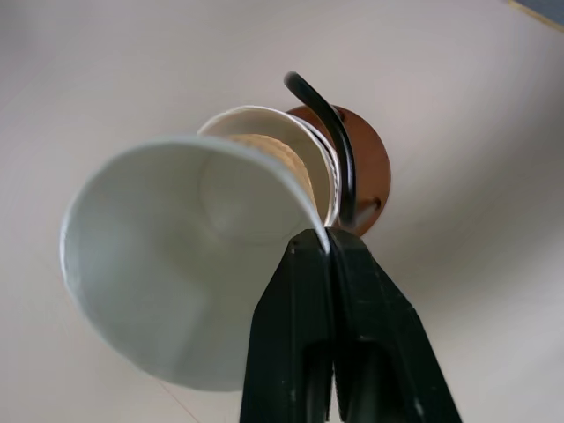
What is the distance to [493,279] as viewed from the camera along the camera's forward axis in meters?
0.236

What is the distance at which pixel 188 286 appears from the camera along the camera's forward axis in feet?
0.413

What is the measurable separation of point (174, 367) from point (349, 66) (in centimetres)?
22.0

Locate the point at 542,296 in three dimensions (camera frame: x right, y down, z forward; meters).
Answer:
(0.173, 0.056, 0.229)

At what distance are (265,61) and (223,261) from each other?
0.169 m

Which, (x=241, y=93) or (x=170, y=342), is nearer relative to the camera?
(x=170, y=342)

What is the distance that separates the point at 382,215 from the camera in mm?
251

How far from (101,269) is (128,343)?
0.072 ft

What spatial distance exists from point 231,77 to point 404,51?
0.410ft

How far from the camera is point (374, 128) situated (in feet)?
0.797

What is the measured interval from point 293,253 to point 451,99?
20.6cm

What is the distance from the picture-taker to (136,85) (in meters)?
0.290

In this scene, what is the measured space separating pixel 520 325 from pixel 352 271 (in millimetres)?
232

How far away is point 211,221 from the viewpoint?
0.155 m

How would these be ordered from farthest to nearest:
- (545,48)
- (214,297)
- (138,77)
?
(138,77) > (545,48) > (214,297)

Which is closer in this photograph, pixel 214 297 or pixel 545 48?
pixel 214 297

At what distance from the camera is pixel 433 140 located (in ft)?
0.771

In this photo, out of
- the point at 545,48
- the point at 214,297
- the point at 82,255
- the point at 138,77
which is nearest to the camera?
the point at 82,255

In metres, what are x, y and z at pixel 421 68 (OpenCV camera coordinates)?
(0.093, -0.097, 0.231)

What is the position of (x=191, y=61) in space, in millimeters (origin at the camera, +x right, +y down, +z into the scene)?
(-71, -120, 272)

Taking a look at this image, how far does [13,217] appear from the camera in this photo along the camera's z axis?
0.355 metres

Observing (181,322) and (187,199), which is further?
(187,199)

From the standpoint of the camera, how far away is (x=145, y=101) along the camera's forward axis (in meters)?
0.289
